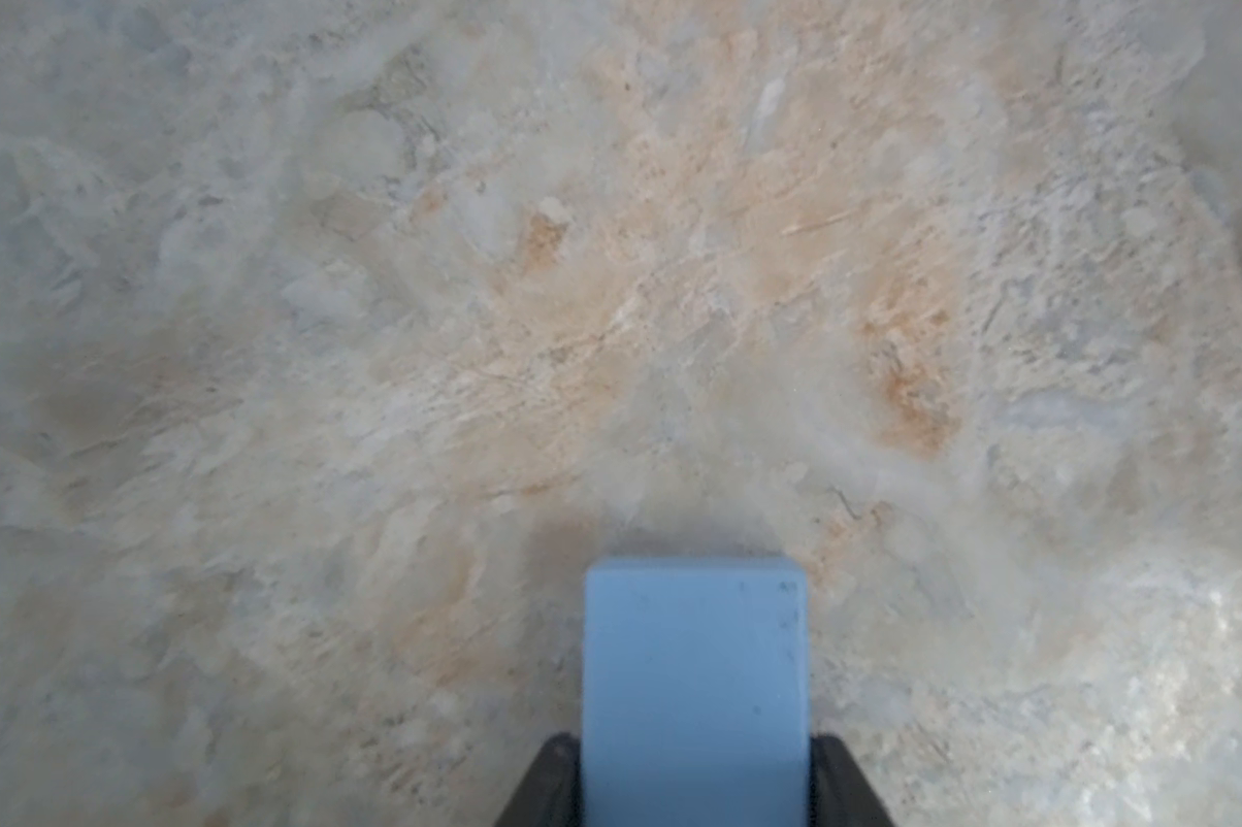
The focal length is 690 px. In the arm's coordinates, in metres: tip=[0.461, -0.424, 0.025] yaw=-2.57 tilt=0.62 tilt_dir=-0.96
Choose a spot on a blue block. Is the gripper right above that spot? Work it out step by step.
Blue block: at (693, 725)
Going straight down, the gripper lands at: (697, 762)
Offset right in the image ≈ 0.000 m
Offset up in the image ≈ 0.007 m
Image right, in the arm's axes = (cos(yaw), sin(yaw)) = (cos(-2.57), sin(-2.57)) = (-0.841, -0.541)
Image up, in the arm's axes = (-sin(yaw), cos(yaw)) = (0.541, -0.841)
Move = offset right * image right + offset up * image up = 0.000 * (-0.841, -0.541) + 0.007 * (0.541, -0.841) = (0.004, -0.006) m
New position = tip + move = (0.461, -0.424) + (0.004, -0.006) = (0.465, -0.430) m
Length of the move = sqrt(0.004^2 + (-0.006)^2) = 0.007 m
Lined up (within 0.02 m)? 0.007 < 0.02, so yes
